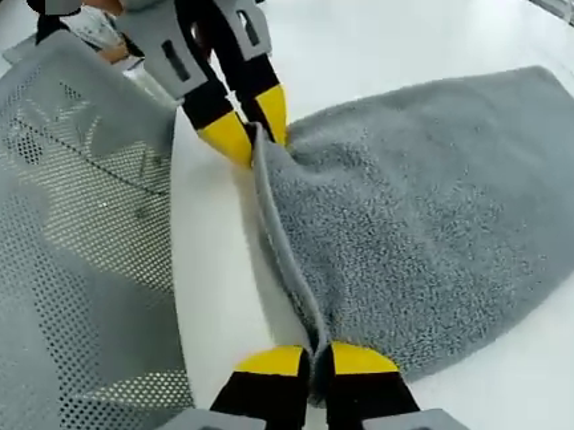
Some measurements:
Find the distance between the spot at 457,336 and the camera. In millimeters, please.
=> The spot at 457,336 sits about 112 mm away.
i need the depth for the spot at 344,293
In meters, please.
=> The camera is 0.137 m from the spot at 344,293.
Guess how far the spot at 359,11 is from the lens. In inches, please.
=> I'd say 14.9 in.
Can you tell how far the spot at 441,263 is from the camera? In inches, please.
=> I'd estimate 5.3 in.
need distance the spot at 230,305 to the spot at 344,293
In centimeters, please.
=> 6.4 cm
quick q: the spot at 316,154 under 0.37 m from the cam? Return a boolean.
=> True
